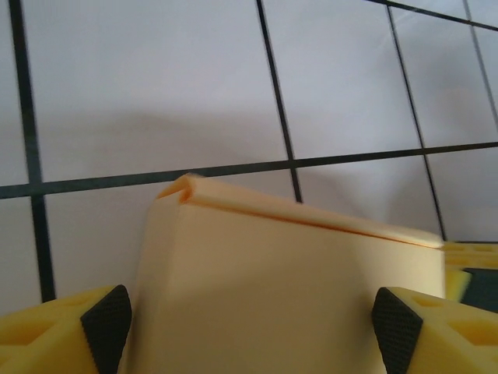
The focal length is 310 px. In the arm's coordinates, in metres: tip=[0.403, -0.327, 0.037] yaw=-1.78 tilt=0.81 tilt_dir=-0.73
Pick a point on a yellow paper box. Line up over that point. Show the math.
Yellow paper box: pixel (288, 265)
Where the gripper would land: (252, 301)
Error right in the image: about 0.002 m
Error up in the image: about 0.011 m
Image right, in the arm's axes = (cos(yaw), sin(yaw)) = (cos(-1.78), sin(-1.78)) = (-0.208, -0.978)
Image up, in the arm's axes = (-sin(yaw), cos(yaw)) = (0.978, -0.208)
Move = error right * image right + error up * image up = 0.002 * (-0.208, -0.978) + 0.011 * (0.978, -0.208) = (0.010, -0.004) m
Goal = tip + move = (0.403, -0.327) + (0.010, -0.004) = (0.413, -0.331) m
Length of the move = sqrt(0.010^2 + (-0.004)^2) = 0.011 m
Already lined up (within 0.02 m)? 0.011 < 0.02, so yes
